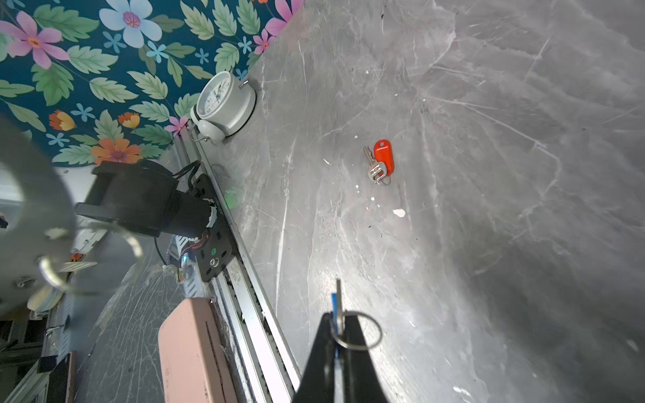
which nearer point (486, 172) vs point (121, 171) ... point (486, 172)
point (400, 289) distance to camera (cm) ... 22.1
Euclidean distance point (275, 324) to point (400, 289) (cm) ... 15.6
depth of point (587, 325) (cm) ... 15.8
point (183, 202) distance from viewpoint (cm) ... 33.3
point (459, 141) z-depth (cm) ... 24.2
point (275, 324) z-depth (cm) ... 27.1
